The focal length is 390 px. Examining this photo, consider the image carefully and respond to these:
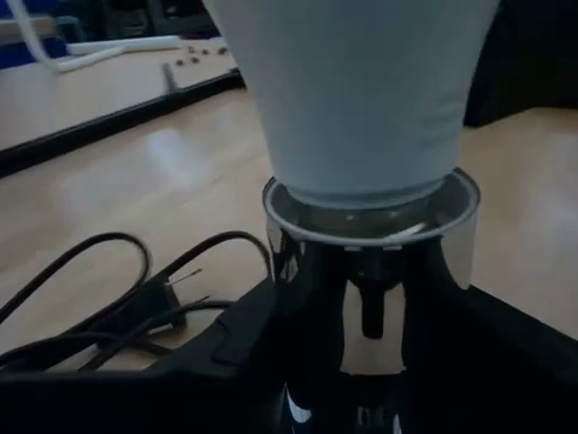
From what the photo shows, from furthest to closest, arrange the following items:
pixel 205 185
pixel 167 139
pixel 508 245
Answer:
pixel 167 139 → pixel 205 185 → pixel 508 245

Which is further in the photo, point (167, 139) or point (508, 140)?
point (167, 139)

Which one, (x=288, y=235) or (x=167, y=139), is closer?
(x=288, y=235)

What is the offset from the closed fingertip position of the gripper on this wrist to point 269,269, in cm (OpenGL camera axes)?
(-3.2, -0.9, -10.7)

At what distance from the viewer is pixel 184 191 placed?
31.5 cm

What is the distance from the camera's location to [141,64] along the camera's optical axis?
2.900 feet

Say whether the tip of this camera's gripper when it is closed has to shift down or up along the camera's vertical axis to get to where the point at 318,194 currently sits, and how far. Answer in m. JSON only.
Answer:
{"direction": "up", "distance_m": 0.024}

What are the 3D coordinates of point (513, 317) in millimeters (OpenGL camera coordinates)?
(44, -20, -71)

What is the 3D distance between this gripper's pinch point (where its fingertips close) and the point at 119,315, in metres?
0.124

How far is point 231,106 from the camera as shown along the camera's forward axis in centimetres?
51.7

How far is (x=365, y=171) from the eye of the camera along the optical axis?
66 mm

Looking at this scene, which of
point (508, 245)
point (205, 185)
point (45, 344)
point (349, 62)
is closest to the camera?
point (349, 62)

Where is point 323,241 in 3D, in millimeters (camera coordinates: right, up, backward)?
(7, -5, -74)

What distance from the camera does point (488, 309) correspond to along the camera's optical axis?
0.076 metres

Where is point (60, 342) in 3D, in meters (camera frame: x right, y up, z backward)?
(-0.097, -0.054, -0.175)

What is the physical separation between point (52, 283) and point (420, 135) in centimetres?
23.2

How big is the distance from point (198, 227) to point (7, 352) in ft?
0.387

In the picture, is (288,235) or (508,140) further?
(508,140)

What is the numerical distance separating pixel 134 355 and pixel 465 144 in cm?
30.0

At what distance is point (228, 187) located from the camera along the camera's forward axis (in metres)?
0.312

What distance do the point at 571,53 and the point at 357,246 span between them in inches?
2.31

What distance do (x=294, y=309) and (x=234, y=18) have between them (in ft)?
0.177

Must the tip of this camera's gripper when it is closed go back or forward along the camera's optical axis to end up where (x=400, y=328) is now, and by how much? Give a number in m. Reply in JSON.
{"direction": "back", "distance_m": 0.030}

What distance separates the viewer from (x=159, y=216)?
0.284 metres

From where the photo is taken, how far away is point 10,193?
0.352 meters

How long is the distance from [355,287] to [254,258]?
15.3cm

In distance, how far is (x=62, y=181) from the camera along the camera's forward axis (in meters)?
0.366
